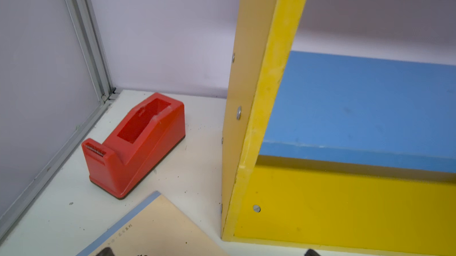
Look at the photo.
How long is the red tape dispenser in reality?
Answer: ~15.9 cm.
